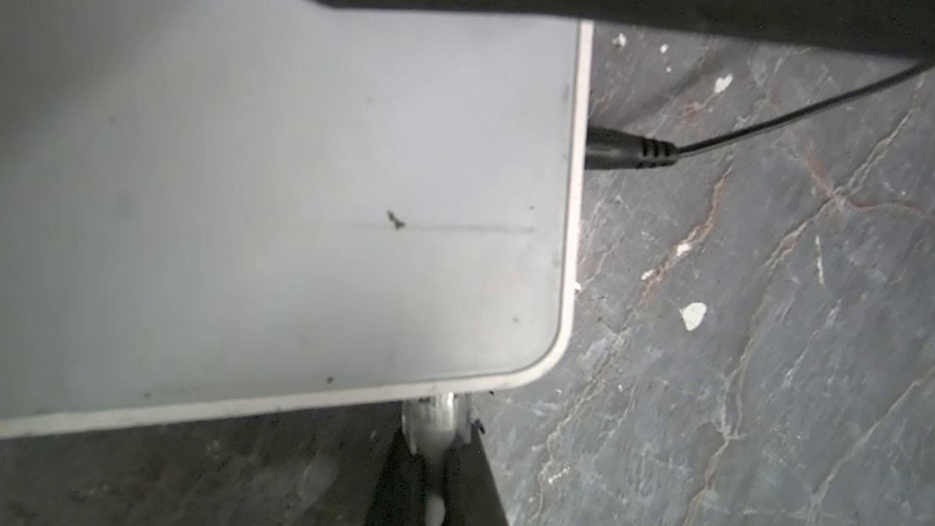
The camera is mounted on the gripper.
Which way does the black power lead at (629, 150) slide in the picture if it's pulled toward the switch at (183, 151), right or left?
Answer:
Left.
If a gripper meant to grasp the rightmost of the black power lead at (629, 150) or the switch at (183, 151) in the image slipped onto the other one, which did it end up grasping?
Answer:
The switch.
